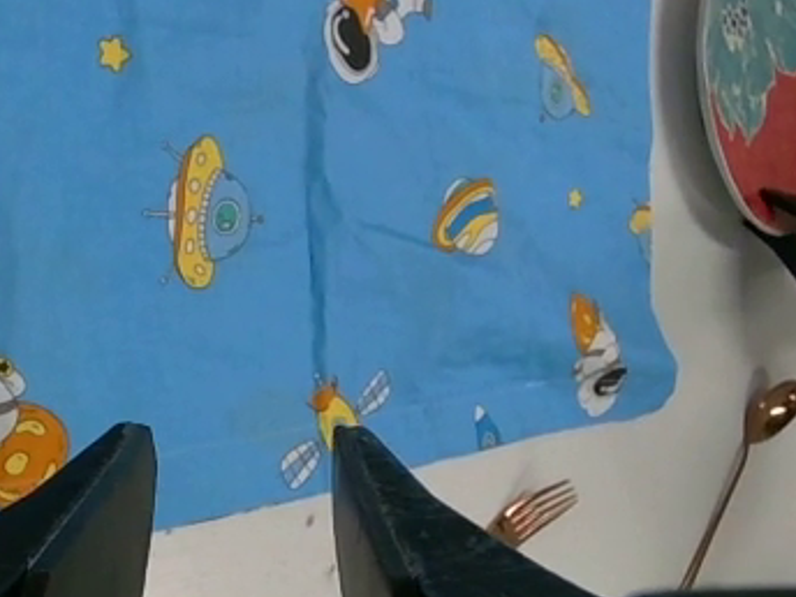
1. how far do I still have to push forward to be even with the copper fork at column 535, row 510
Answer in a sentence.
Along where the gripper points, the separation between its tips and the copper fork at column 535, row 510 is 0.15 m.
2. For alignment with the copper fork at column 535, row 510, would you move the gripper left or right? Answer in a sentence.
To reach the copper fork at column 535, row 510, the hand has to go right.
